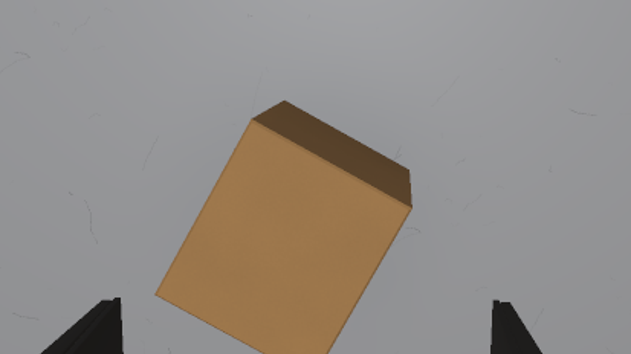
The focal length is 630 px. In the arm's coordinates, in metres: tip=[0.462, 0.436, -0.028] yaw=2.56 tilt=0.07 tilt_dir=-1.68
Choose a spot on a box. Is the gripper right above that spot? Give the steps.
Box: pixel (289, 237)
Going straight down, the gripper lands at: (323, 280)
Gap right in the image ≈ -0.010 m
Gap up in the image ≈ 0.014 m
Image right, in the arm's axes = (cos(yaw), sin(yaw)) = (cos(2.56), sin(2.56)) = (-0.836, 0.549)
Image up, in the arm's axes = (-sin(yaw), cos(yaw)) = (-0.549, -0.836)
Move = gap right × image right + gap up × image up = -0.010 × (-0.836, 0.549) + 0.014 × (-0.549, -0.836) = (0.001, -0.017) m
Goal = tip + move = (0.462, 0.436) + (0.001, -0.017) = (0.463, 0.419) m
Length of the move = √(0.001² + (-0.017)²) = 0.017 m
Lined up (within 0.02 m)? 0.017 < 0.02, so yes
